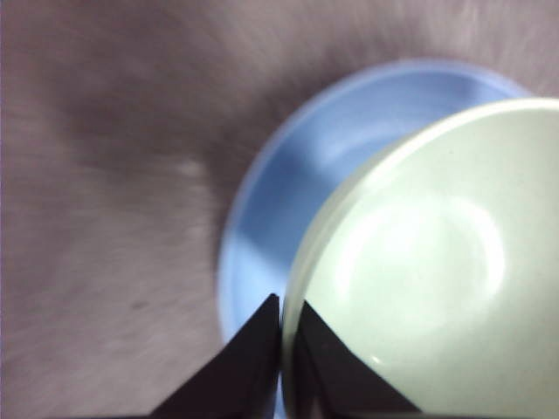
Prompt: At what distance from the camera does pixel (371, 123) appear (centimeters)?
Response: Around 19.9 cm.

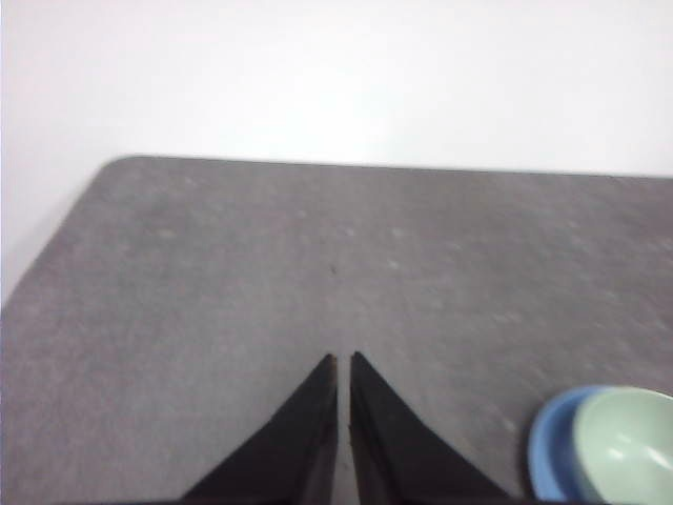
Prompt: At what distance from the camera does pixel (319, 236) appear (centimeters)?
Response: Around 63.7 cm.

